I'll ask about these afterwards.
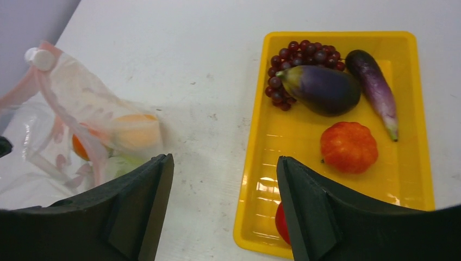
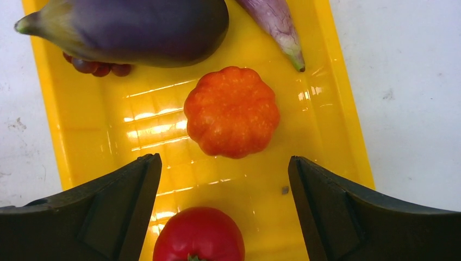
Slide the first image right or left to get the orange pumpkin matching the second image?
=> left
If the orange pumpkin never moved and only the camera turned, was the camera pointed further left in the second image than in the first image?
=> no
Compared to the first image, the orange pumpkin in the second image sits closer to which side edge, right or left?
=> left
